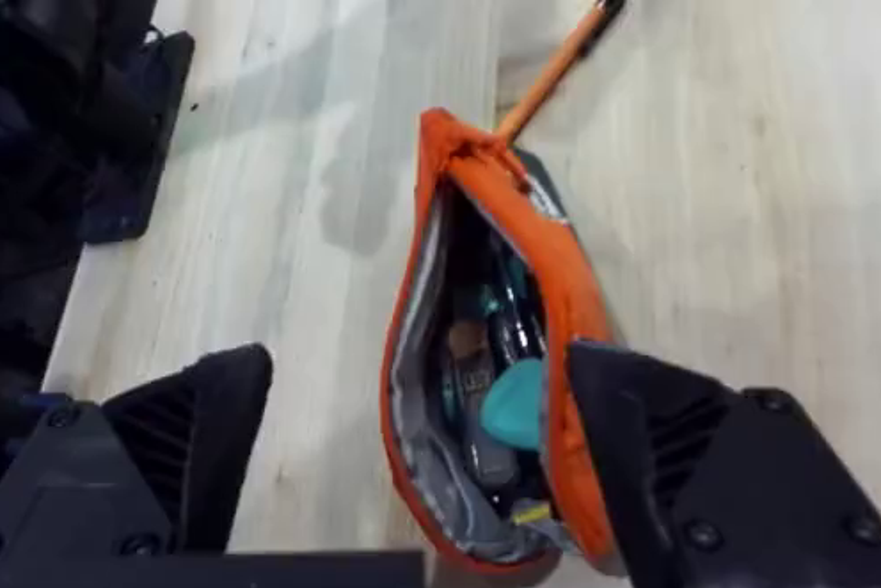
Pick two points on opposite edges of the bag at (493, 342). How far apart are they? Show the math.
Physical size ≈ 19.8 cm
Endpoints: (489, 134), (499, 571)
Apparent size = √((499 - 489)² + (571 - 134)²) = 437 px
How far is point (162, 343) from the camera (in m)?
0.465
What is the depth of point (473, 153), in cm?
30.2
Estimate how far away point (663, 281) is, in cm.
32.8
